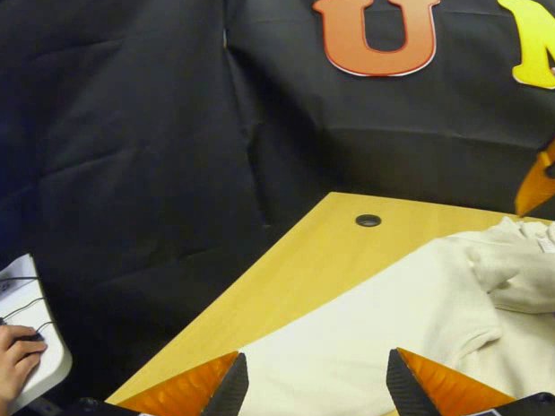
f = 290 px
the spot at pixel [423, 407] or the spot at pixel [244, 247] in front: The spot at pixel [423, 407].
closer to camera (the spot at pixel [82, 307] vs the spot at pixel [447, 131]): The spot at pixel [447, 131].
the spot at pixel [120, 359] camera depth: 80.2 centimeters.
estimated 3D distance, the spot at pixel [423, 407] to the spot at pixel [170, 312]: 93.5 centimeters.
